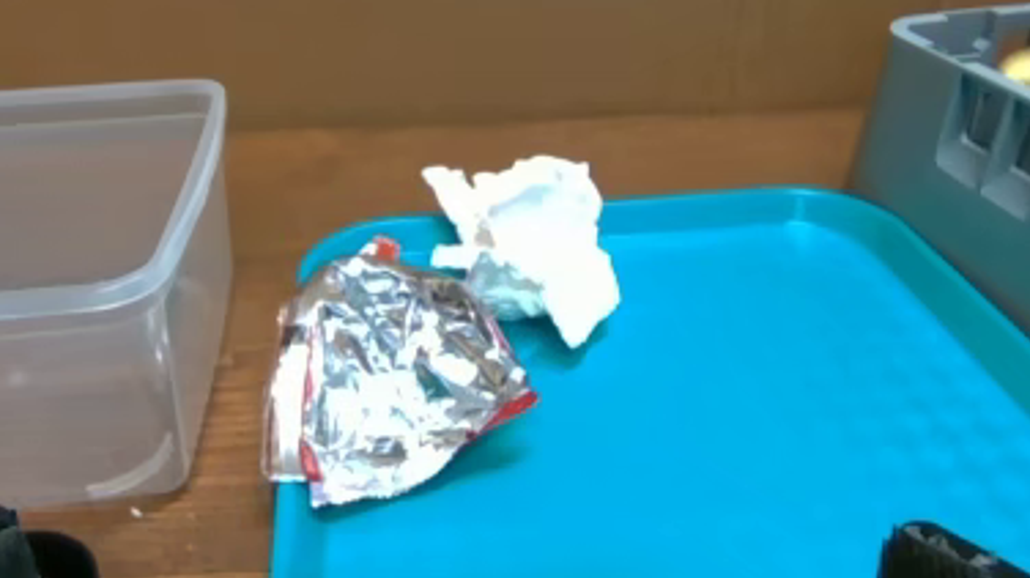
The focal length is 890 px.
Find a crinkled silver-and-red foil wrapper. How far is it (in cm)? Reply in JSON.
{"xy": [395, 376], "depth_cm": 32.1}
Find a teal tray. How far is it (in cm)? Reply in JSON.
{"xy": [804, 401], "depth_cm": 35.8}
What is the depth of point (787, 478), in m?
0.323
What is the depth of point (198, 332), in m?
0.340
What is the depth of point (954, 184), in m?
0.414
